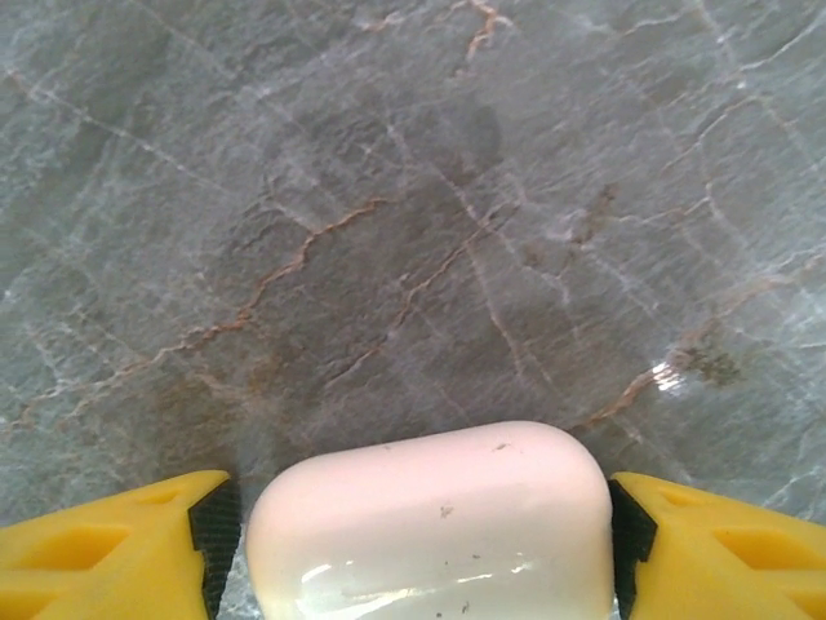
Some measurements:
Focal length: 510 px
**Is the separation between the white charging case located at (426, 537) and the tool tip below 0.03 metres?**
yes

